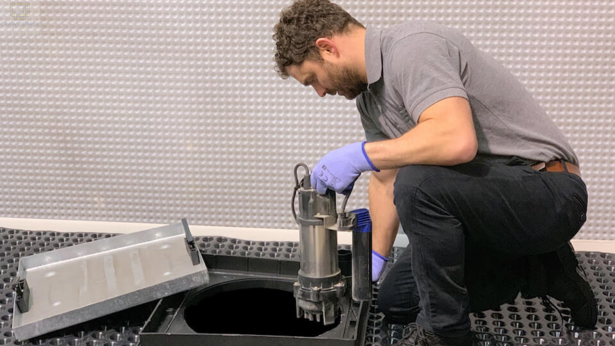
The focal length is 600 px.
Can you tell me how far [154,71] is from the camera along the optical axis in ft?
7.38

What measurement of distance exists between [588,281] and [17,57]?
2.12 meters

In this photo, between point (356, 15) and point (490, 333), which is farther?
point (356, 15)

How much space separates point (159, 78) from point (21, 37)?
1.78ft

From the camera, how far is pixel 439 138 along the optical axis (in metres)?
1.26

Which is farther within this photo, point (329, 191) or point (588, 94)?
point (588, 94)

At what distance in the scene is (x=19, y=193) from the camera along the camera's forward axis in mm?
2414

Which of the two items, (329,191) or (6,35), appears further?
(6,35)

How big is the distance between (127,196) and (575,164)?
64.8 inches

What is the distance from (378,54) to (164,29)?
1079 mm

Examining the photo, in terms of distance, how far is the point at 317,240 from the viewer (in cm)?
142

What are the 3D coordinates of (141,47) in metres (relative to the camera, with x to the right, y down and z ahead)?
(-0.61, -0.46, 2.23)

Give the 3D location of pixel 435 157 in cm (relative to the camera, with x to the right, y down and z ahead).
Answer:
(27, -3, 130)

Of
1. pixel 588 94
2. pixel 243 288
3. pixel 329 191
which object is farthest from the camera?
pixel 588 94

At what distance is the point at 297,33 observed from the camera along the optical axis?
4.69 feet

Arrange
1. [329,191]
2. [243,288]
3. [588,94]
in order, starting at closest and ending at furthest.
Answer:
[329,191] → [243,288] → [588,94]

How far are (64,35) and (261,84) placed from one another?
0.76 m

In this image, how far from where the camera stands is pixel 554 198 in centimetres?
136

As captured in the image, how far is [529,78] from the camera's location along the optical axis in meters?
2.09

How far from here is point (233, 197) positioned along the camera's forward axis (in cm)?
236

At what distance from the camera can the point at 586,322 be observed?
5.10 feet

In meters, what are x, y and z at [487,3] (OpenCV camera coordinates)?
(0.61, -0.57, 2.05)

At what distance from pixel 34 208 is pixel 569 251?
198cm
